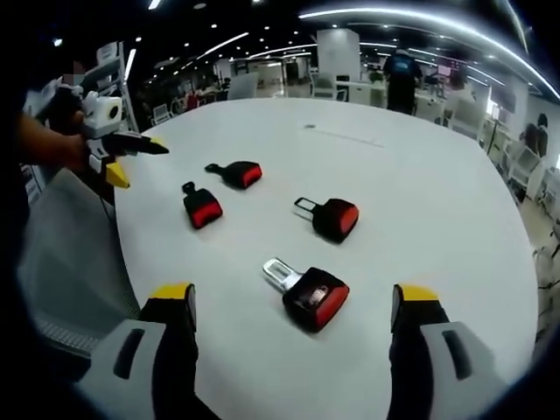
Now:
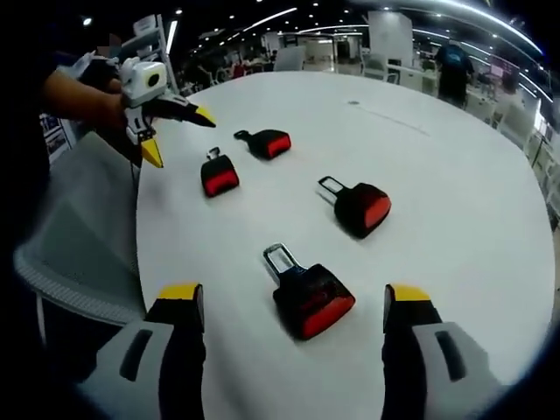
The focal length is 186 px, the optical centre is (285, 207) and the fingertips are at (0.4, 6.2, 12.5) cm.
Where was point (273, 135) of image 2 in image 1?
[245, 166]
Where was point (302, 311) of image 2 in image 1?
[310, 306]
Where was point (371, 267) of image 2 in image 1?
[353, 263]
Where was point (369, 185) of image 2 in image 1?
[338, 200]
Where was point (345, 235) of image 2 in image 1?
[325, 243]
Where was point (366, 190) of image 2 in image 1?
[336, 204]
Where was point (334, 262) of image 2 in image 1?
[323, 263]
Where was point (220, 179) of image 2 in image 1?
[204, 211]
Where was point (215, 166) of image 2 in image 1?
[197, 200]
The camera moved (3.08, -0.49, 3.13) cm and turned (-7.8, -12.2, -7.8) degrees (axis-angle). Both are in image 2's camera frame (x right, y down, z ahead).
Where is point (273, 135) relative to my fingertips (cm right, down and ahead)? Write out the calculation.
Same point in image 1: (245, 166)
Lens distortion: small
With the camera's turn undone = (245, 166) rotated by (7.8, 12.2, 7.8) degrees = (292, 137)
Disparity in x = 292 - 273 = 19 px
Pixels from centre = 292 - 285 = 7 px
Depth = (focal length * move right - pixels from centre * move ahead) / disparity = (186 * 3.08 - 7 * 3.13) / 19 = (572.88 - 21.91) / 19 = 550.97 / 19 = 29.0 cm
Right of the camera: about -1.9 cm
Down from the camera: about -11.9 cm
From the fingertips = (right, down, depth) - fingertips = (-1.9, -11.9, 29.0) - (0.4, 6.2, 12.5) = (-2.3, -18.1, 16.5) cm
Between the fingers? no
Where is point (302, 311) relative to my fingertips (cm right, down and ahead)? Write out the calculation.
Same point in image 1: (310, 306)
Lens distortion: large, but it has little effect on this depth
With the camera's turn undone = (310, 306) rotated by (7.8, 12.2, 7.8) degrees = (337, 284)
Disparity in x = 337 - 302 = 35 px
Pixels from centre = 337 - 285 = 52 px
Depth = (focal length * move right - pixels from centre * move ahead) / disparity = (186 * 3.08 - 52 * 3.13) / 35 = (572.88 - 162.76) / 35 = 410.12 / 35 = 11.7 cm
Right of the camera: about 1.2 cm
Down from the camera: about 7.4 cm
From the fingertips = (right, down, depth) - fingertips = (1.2, 7.4, 11.7) - (0.4, 6.2, 12.5) = (0.8, 1.2, -0.8) cm
Between the fingers? maybe
